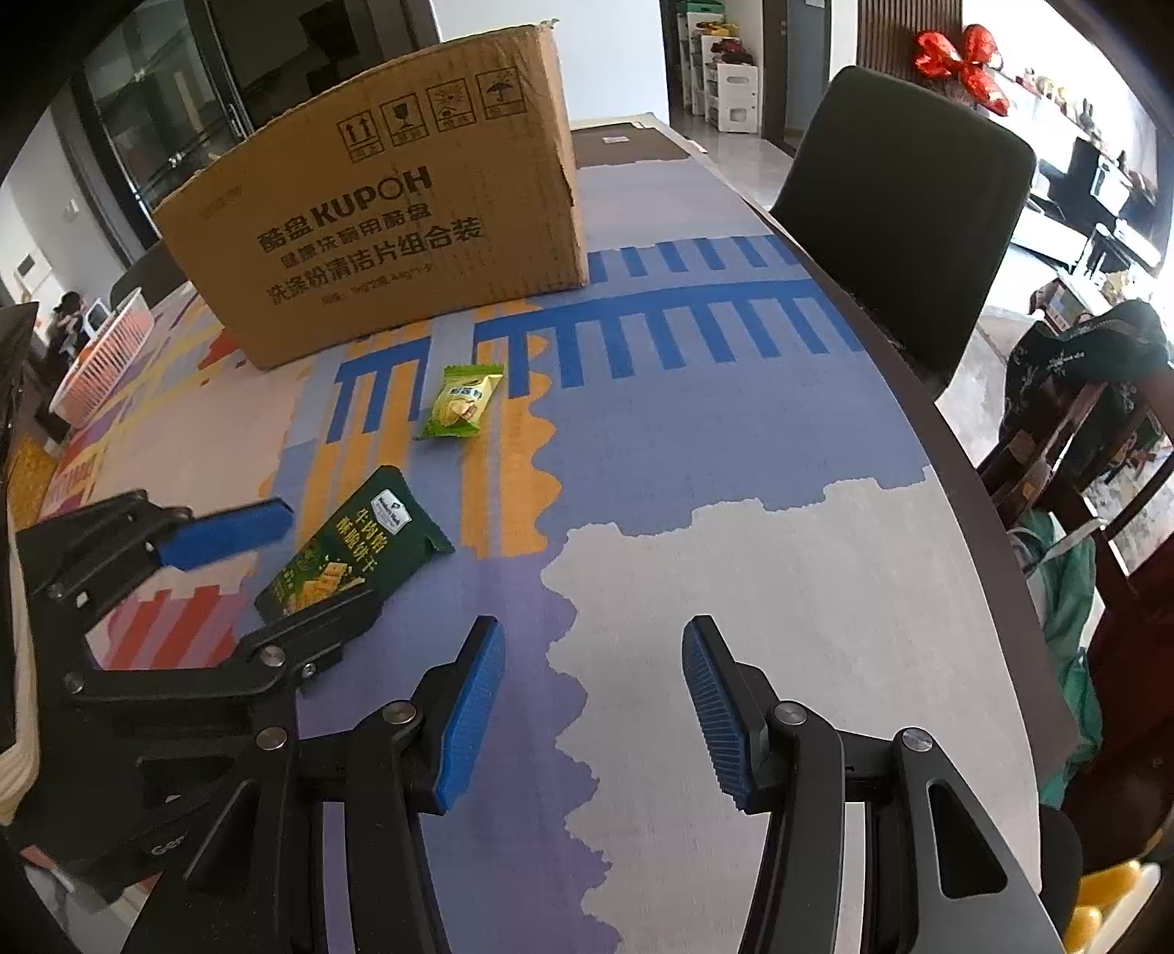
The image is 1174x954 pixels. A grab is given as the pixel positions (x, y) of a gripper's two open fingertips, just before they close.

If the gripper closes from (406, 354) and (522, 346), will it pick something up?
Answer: No

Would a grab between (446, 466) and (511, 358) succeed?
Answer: Yes

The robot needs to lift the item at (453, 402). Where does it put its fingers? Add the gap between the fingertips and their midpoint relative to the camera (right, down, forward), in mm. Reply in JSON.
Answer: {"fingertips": [[423, 407], [514, 406]], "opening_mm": 45, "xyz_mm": [-56, -44, 191]}

